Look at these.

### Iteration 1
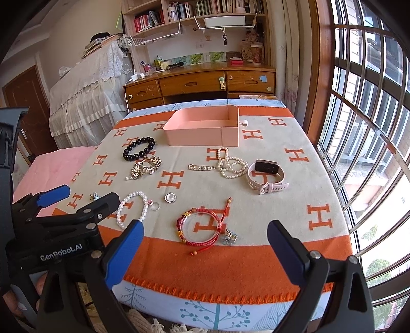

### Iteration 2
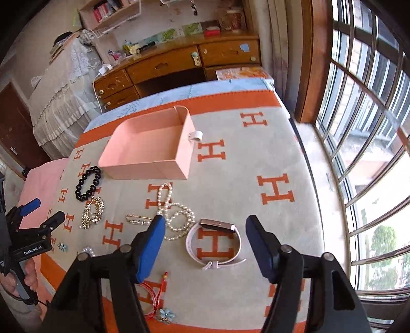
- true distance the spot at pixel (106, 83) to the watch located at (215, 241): 48.2 in
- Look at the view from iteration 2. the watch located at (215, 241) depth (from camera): 7.2 in
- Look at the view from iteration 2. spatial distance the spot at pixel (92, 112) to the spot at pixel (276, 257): 56.5 in
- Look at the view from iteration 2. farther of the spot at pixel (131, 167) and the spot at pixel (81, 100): The spot at pixel (81, 100)
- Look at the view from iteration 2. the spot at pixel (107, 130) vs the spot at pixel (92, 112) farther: The spot at pixel (92, 112)
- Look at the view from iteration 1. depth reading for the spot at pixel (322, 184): 9.2 in
